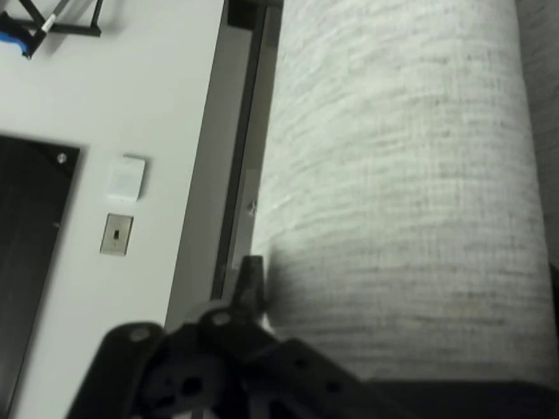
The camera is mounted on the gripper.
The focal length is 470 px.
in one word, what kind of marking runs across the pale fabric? streaks
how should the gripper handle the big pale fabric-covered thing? hold it gently so the fabric doesn't snag or tear.
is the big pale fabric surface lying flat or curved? it's curved
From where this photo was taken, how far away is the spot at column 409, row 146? Approximately 5 inches
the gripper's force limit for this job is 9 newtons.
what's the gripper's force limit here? 9 newtons
